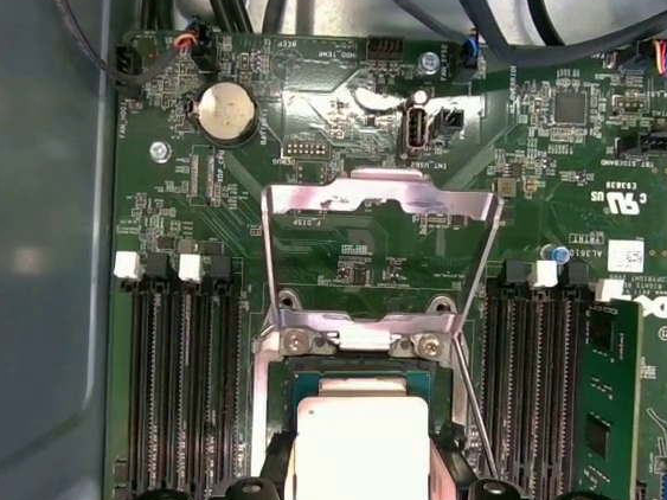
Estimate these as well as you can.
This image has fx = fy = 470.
### How far is the cpu near (360, 455) from where the picture was taken?
About 5.8 inches

### The point at (354, 392) or the point at (600, 32), farther from camera?
The point at (600, 32)

### What's the depth of the memory stick near (610, 403) in this frame?
About 5.7 inches

